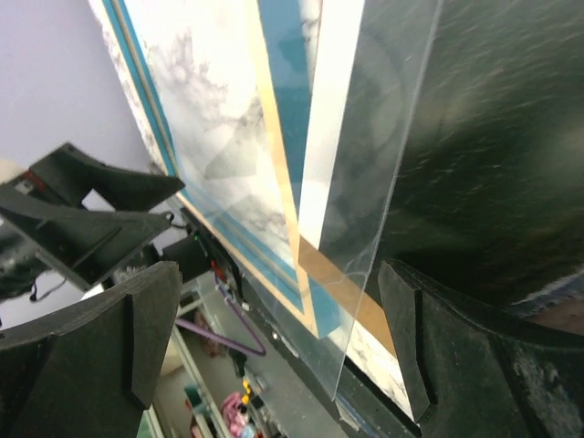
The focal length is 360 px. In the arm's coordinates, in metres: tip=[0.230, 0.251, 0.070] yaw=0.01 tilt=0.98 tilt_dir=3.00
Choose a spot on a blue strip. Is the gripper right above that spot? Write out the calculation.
Blue strip: pixel (280, 15)
Where the gripper would land: (365, 223)
Offset right in the image ≈ -0.060 m
Offset up in the image ≈ 0.078 m
Image right, in the arm's axes = (cos(yaw), sin(yaw)) = (cos(0.01), sin(0.01)) = (1.000, 0.010)
Image up, in the arm's axes = (-sin(yaw), cos(yaw)) = (-0.010, 1.000)
Move = offset right · image right + offset up · image up = -0.060 · (1.000, 0.010) + 0.078 · (-0.010, 1.000) = (-0.061, 0.077) m
Target = tip + move = (0.230, 0.251) + (-0.061, 0.077) = (0.169, 0.328) m
Distance to move = √((-0.061)² + 0.077²) = 0.098 m
Lined up (within 0.02 m)? 0.098 ≥ 0.02, so no
